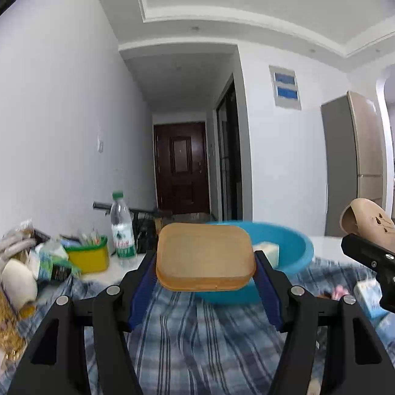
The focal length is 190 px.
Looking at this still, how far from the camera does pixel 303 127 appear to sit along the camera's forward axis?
1618 millimetres

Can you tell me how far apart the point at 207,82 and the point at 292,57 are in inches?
57.06

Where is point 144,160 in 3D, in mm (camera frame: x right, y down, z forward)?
(-931, -664, 3160)

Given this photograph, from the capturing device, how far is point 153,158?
4132 millimetres

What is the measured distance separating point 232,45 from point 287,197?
1743mm

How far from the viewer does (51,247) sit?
0.35m

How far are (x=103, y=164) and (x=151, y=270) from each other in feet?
4.89

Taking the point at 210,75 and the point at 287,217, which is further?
the point at 210,75

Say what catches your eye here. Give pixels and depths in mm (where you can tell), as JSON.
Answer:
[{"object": "pale block", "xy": [268, 251]}, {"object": "yellow tub", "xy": [89, 255], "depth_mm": 435}, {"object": "plaid cloth", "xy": [190, 334], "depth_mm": 237}, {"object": "blue basin", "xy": [290, 258], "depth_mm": 393}, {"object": "water bottle", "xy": [122, 228]}]

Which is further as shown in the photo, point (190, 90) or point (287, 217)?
point (190, 90)

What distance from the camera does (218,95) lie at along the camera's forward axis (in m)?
2.73

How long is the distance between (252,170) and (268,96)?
78.0cm

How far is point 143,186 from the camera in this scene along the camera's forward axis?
2920 mm

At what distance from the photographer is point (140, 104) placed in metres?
2.76

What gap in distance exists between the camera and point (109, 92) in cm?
136.5

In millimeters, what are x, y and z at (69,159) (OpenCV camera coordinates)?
(-716, -219, 848)

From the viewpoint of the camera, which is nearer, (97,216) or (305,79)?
(97,216)

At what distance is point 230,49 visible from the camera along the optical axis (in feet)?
5.17
